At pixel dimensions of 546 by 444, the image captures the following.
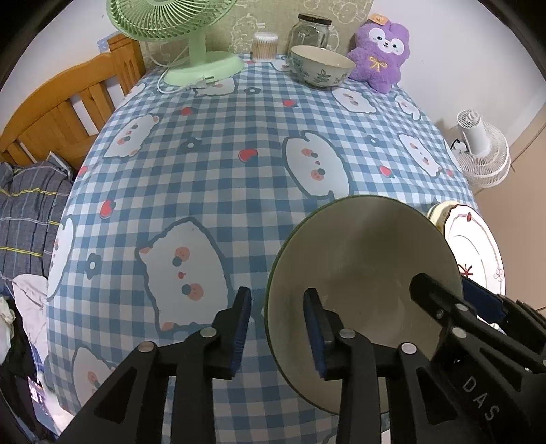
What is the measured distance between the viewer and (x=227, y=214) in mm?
200

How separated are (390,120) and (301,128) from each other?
0.210m

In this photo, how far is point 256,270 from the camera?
0.183 m

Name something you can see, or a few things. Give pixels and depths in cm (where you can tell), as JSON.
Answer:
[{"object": "grey-green bowl", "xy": [361, 266], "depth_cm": 13.8}, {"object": "green fan", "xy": [191, 37]}, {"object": "white fan", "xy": [481, 150]}, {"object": "floral bowl", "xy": [320, 67], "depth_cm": 25.3}, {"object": "cotton swab pot", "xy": [264, 46]}, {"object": "purple plush", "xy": [379, 51]}]

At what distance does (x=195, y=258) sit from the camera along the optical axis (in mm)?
181

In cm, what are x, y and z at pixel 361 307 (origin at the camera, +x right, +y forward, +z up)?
(6.1, 13.5, -4.9)

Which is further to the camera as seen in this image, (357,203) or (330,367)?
(357,203)

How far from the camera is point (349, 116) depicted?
294 mm

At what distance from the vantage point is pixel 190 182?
21.0 cm

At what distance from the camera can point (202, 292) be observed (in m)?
0.171

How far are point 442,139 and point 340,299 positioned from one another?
469mm

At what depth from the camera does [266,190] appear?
0.216 m

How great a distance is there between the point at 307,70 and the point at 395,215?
0.315 m

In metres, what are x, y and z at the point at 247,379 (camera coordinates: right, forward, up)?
(-0.023, 0.147, -0.119)

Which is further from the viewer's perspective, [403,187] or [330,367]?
[403,187]

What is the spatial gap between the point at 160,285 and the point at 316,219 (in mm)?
148

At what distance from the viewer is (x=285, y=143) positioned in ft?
0.808
